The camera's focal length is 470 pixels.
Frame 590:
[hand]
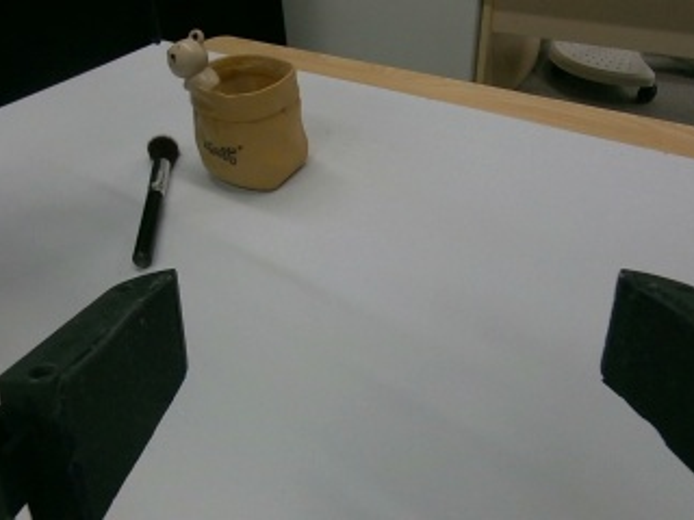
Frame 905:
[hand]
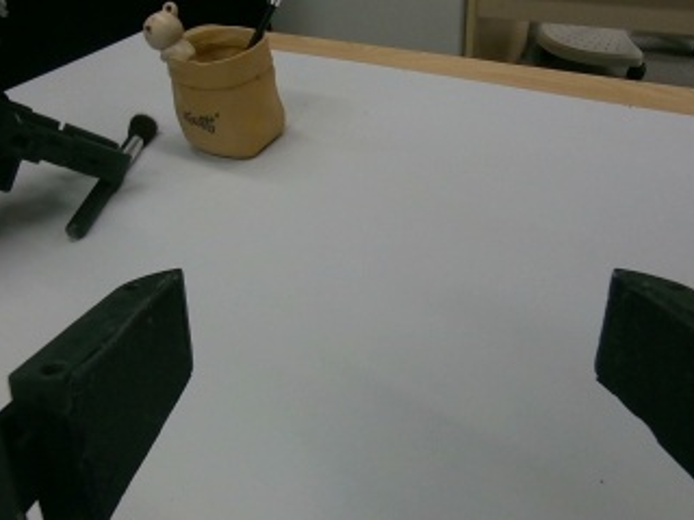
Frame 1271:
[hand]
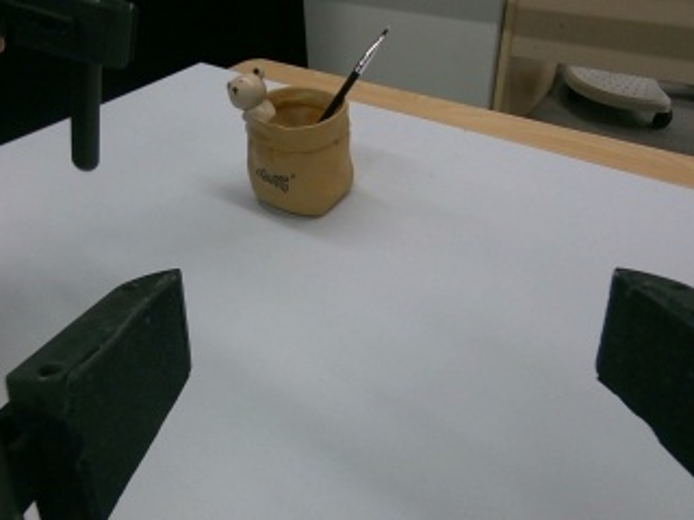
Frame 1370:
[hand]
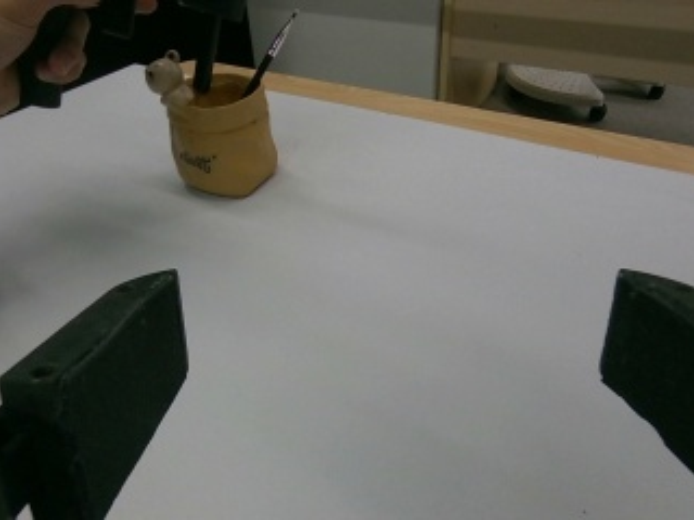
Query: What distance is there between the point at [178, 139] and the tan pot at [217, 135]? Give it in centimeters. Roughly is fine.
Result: About 4 centimetres
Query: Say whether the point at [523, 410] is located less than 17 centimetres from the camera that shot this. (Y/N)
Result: N
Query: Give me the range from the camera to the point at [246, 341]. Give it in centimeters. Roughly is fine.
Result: About 27 centimetres
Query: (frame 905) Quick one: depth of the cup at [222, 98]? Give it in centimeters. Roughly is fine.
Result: About 33 centimetres
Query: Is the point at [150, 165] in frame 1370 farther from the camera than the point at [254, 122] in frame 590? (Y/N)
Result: Y
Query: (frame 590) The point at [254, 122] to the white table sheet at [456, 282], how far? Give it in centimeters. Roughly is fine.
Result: About 17 centimetres
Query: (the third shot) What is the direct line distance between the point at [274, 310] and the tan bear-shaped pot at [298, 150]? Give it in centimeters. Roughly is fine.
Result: About 11 centimetres
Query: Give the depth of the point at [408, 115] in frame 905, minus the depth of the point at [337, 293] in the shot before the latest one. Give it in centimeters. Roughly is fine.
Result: 8 centimetres
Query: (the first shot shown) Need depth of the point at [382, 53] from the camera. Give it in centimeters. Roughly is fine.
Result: About 154 centimetres
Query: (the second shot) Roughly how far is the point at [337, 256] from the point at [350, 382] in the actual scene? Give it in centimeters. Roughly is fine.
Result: About 8 centimetres
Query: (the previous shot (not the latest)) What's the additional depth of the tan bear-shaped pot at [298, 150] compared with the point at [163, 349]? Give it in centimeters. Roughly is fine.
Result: About 25 centimetres
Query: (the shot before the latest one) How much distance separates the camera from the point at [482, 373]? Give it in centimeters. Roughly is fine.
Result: About 26 centimetres
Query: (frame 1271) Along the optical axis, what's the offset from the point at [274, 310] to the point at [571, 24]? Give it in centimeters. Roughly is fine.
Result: About 98 centimetres
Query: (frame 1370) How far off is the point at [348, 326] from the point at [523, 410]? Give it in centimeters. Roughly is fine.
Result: About 10 centimetres
